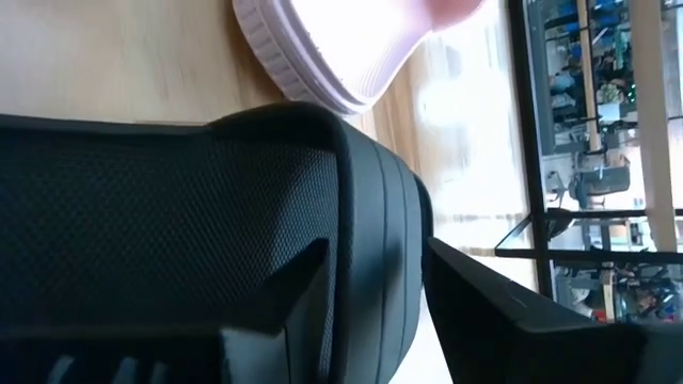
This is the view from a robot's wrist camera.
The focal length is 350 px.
<question>Determine if the end effector, advanced 4 cm along its pointing direction, would still be short of the pink slide. (Y/N)</question>
<answer>N</answer>
<question>Calculate the end-effector-frame translation, excluding approach, that aligns the gripper with the pink slide. A rough figure will do.</question>
<answer>left 2 cm and up 6 cm</answer>
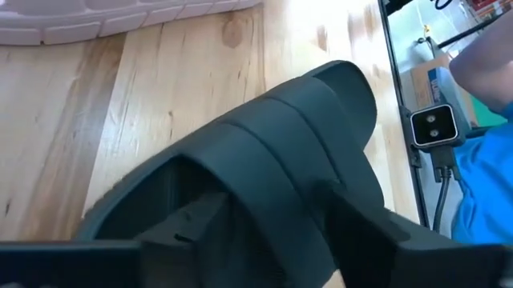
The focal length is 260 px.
<question>Determine if the end effector, advanced 0.75 cm along its pointing direction, would still be short of the pink slide. (Y/N)</question>
<answer>Y</answer>
<question>Calculate the end-effector-frame translation, excluding approach, that aligns the gripper with the pink slide. A rough figure will do.</question>
<answer>left 10 cm and up 7 cm</answer>
